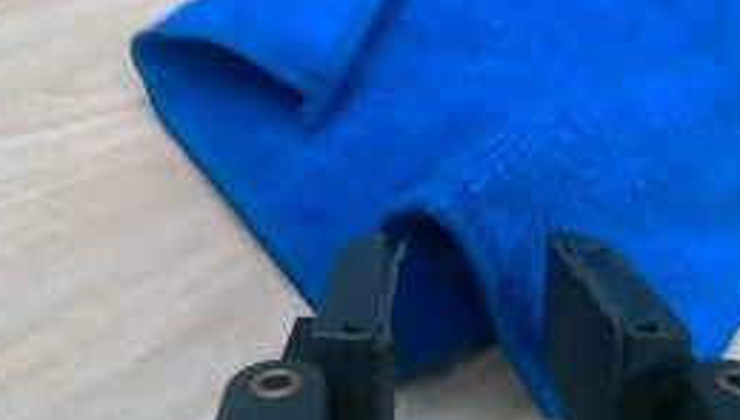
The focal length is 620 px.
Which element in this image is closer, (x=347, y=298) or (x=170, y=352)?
(x=347, y=298)

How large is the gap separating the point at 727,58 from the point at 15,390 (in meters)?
0.193

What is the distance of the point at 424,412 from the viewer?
125 mm

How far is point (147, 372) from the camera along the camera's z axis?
0.129m

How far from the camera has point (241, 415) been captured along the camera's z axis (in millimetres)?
65

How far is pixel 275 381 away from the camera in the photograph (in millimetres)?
72

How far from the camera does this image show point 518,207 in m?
0.123

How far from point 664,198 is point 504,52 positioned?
0.217ft

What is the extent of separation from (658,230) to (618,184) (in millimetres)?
14

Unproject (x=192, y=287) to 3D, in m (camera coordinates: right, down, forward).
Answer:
(-0.040, 0.018, 0.141)

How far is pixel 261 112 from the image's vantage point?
16.6 centimetres

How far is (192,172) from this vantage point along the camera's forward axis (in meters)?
0.160

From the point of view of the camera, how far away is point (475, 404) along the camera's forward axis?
0.125 meters

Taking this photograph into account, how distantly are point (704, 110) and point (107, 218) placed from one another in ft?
0.498

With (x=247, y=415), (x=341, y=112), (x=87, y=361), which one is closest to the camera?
(x=247, y=415)

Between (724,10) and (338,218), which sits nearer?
(338,218)

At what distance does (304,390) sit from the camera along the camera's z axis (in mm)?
69

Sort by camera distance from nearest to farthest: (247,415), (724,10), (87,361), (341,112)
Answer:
(247,415)
(87,361)
(341,112)
(724,10)

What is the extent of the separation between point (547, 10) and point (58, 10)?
5.81 inches

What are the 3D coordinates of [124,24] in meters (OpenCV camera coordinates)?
(-0.072, -0.055, 0.191)

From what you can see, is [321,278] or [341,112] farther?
[341,112]

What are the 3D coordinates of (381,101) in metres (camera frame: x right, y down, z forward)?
(0.003, -0.029, 0.168)
